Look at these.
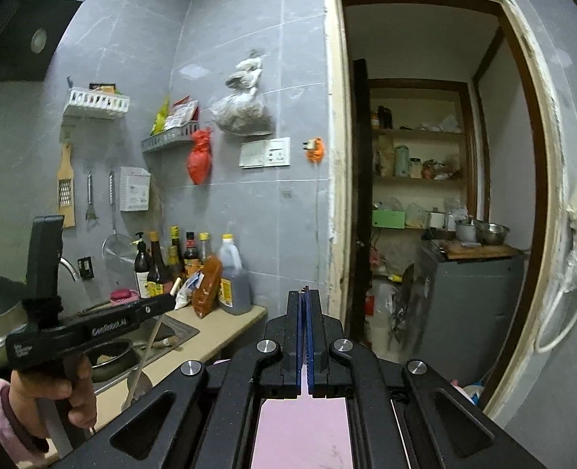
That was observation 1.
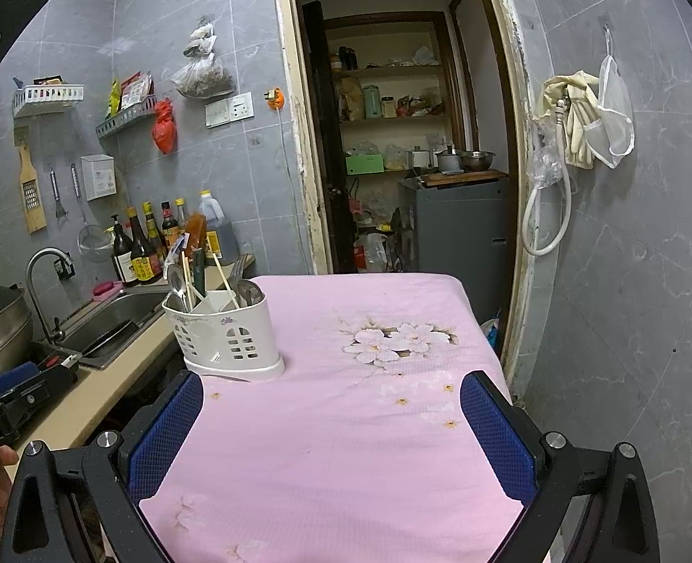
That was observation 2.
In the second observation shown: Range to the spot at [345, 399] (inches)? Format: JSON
{"estimate_in": 15.3}
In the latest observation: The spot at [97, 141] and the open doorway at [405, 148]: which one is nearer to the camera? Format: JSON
{"estimate": "spot at [97, 141]"}
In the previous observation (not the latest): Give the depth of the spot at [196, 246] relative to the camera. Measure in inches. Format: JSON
{"estimate_in": 34.6}
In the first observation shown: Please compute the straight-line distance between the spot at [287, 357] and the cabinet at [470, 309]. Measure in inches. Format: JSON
{"estimate_in": 44.9}
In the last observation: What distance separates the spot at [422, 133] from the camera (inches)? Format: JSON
{"estimate_in": 79.4}
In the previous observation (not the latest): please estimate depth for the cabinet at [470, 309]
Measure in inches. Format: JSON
{"estimate_in": 32.3}
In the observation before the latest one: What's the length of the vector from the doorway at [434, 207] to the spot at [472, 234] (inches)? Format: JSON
{"estimate_in": 29.7}
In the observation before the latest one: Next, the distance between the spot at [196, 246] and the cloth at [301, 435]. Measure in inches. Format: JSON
{"estimate_in": 29.3}
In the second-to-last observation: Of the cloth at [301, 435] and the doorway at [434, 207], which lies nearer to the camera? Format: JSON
{"estimate": "cloth"}
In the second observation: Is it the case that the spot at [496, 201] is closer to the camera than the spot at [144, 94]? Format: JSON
{"estimate": false}
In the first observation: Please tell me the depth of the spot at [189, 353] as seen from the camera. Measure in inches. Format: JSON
{"estimate_in": 20.6}
